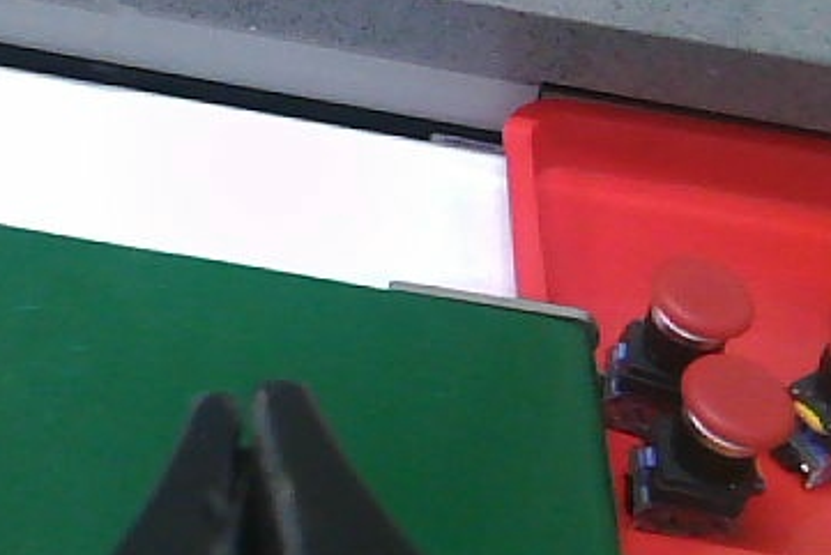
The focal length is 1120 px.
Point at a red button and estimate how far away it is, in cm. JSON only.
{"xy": [698, 298], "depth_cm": 41.1}
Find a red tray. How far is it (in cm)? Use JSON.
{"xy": [822, 219], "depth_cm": 55.1}
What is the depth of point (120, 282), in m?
0.398
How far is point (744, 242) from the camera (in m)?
0.543
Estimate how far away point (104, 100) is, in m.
0.576
